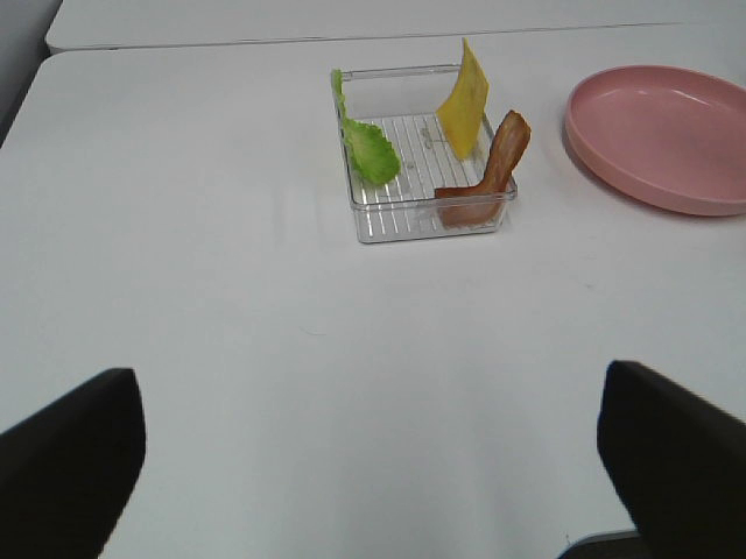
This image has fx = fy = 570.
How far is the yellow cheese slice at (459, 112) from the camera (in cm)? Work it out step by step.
Actual span ≈ 8.7 cm
Opposite edges: (451, 147), (474, 54)
Span in the image = √((474 - 451)² + (147 - 54)²) = 96 px
Depth = focal length · actual span / span in the image = 570 · 8.7 / 96 = 51.7 cm
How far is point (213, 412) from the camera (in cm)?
37.8
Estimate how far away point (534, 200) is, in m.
0.516
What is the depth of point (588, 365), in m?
0.407
